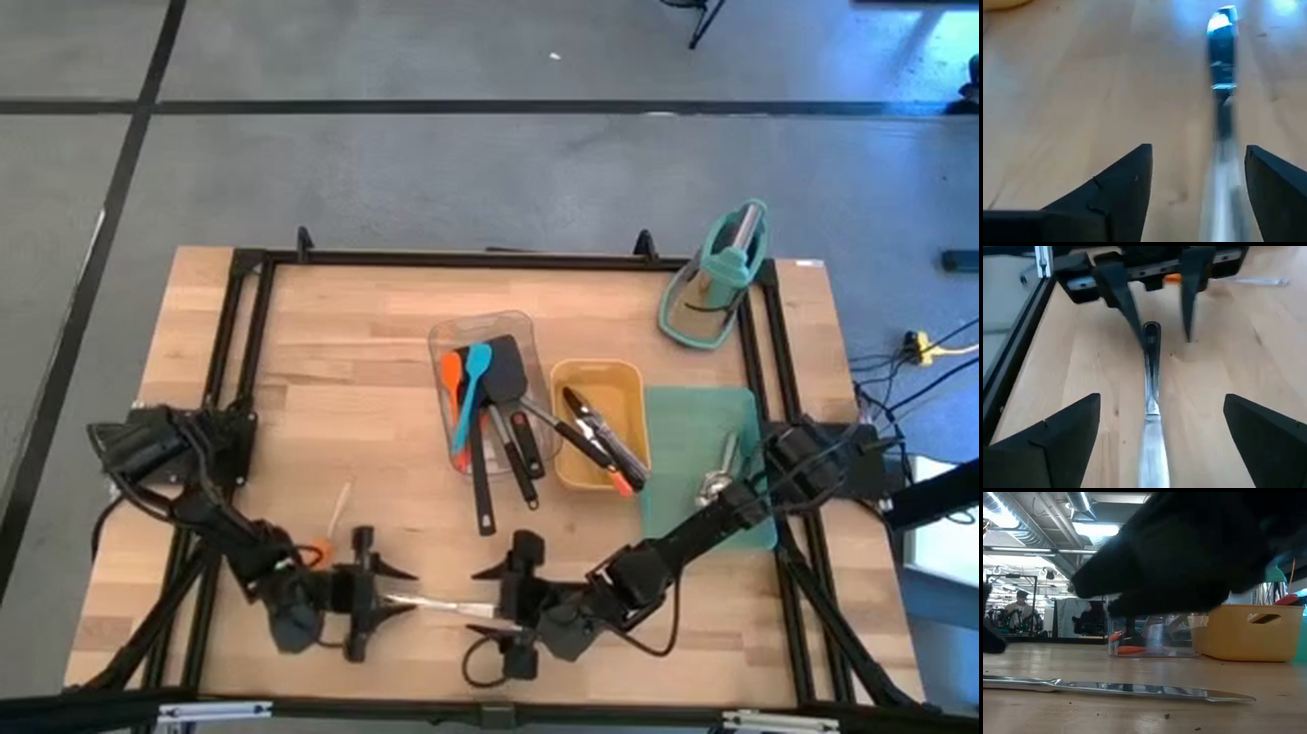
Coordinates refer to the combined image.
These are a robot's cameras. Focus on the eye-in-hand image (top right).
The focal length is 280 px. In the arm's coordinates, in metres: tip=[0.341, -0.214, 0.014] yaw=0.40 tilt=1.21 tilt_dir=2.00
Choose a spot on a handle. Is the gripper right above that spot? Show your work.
Handle: pixel (1224, 165)
Spot straight below the gripper: (1198, 191)
Offset right in the image ≈ 0.013 m
Offset up in the image ≈ 0.013 m
Image right, in the arm's axes = (cos(yaw), sin(yaw)) = (cos(0.40), sin(0.40)) = (0.921, 0.389)
Image up, in the arm's axes = (-sin(yaw), cos(yaw)) = (-0.389, 0.921)
Move = offset right × image right + offset up × image up = 0.013 × (0.921, 0.389) + 0.013 × (-0.389, 0.921) = (0.007, 0.017) m
Goal = tip + move = (0.341, -0.214) + (0.007, 0.017) = (0.348, -0.197) m
Length of the move = √(0.007² + 0.017²) = 0.018 m
Lined up (within 0.02 m)? 0.018 < 0.02, so yes
